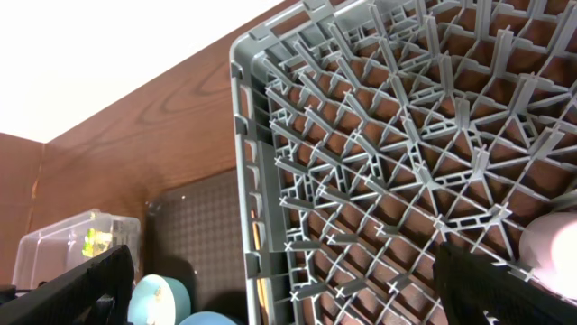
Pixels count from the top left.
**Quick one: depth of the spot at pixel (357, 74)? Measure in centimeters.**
43.1

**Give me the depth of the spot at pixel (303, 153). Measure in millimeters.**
450

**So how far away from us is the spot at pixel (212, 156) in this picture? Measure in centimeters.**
56.4

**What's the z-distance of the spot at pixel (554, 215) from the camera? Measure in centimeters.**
25.7

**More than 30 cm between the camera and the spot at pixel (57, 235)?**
yes

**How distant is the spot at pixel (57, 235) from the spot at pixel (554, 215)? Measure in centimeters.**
89.6

